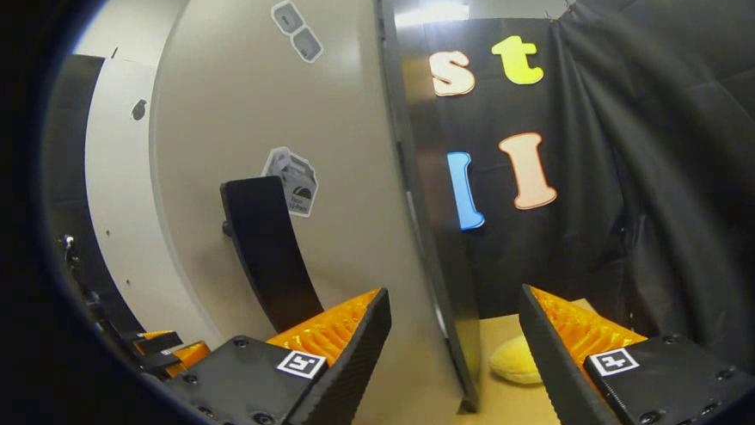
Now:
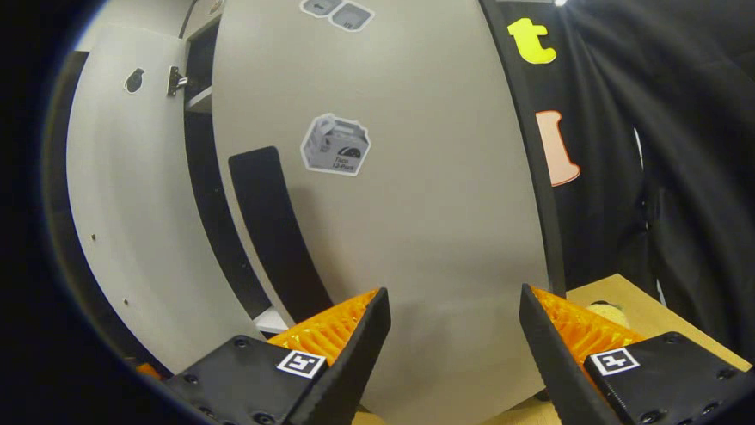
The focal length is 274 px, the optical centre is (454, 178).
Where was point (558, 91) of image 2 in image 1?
[542, 112]
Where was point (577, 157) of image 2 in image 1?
[555, 180]
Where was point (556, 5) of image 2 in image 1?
[550, 21]
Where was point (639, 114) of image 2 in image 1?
[621, 138]
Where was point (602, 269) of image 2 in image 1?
[575, 294]
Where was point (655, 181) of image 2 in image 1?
[635, 207]
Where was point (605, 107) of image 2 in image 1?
[589, 130]
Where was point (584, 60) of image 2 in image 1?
[572, 79]
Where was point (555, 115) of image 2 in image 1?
[535, 138]
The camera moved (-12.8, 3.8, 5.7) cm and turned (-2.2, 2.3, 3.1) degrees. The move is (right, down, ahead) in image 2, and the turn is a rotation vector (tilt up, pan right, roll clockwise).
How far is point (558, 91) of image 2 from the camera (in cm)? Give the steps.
Match in image 1: (542, 112)
Lens distortion: too large to triangulate
Depth by eye: about 105.7 cm
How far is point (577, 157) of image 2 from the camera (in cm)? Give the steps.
Match in image 1: (555, 180)
Lens distortion: too large to triangulate
Depth by eye: about 104.3 cm
